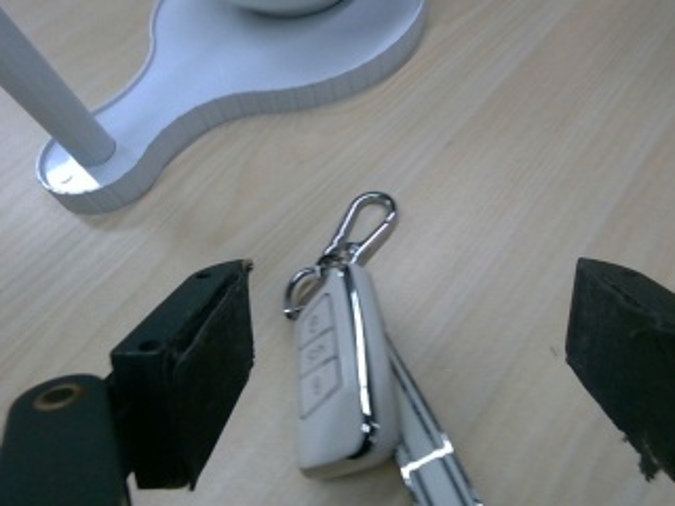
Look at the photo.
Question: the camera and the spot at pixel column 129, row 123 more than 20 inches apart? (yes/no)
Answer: No.

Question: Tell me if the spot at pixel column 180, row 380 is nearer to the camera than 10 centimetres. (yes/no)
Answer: Yes.

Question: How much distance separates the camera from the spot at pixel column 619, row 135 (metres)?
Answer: About 0.210 metres.

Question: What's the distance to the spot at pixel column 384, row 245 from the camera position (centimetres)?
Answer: About 20.0 centimetres.

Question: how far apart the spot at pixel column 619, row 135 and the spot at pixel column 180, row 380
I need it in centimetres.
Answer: About 22.6 centimetres.

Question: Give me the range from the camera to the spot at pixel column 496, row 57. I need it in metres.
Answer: About 0.251 metres.

